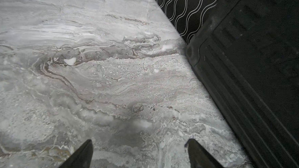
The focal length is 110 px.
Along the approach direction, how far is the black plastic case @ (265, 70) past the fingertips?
approximately 7.9cm
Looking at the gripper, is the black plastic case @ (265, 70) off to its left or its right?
right
